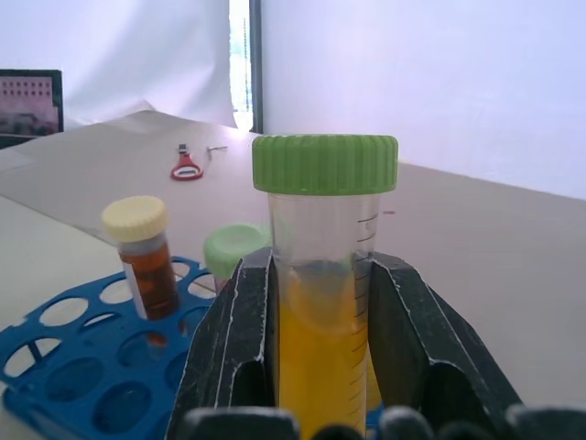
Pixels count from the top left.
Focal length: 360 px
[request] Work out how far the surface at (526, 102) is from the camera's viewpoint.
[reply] The depth is 70.2 centimetres.
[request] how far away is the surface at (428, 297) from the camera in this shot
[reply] 7.1 centimetres or so.
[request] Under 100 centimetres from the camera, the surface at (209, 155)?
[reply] Yep.
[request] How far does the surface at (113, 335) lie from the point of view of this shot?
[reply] Depth: 21.3 centimetres.
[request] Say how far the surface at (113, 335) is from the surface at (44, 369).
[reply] Just about 3.6 centimetres.
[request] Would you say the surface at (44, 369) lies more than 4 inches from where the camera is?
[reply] Yep.
